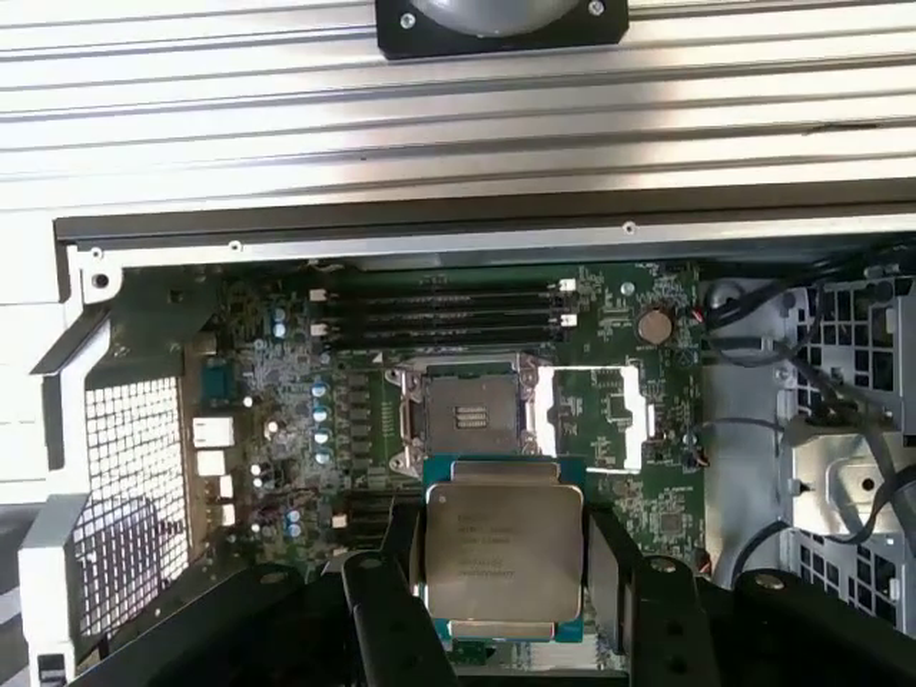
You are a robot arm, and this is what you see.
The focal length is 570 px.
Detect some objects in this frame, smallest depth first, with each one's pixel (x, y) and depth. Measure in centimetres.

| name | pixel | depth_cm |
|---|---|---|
| black cable | [889, 493] | 24.9 |
| black cable | [845, 266] | 32.3 |
| green motherboard | [347, 377] | 35.1 |

